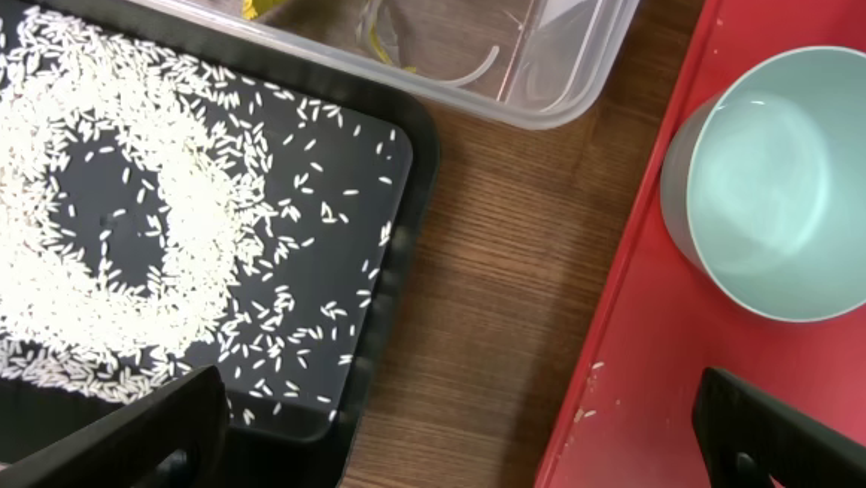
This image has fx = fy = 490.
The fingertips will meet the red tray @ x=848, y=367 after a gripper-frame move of 22.1 centimeters to the right, 12.4 centimeters down and 13.9 centimeters forward.
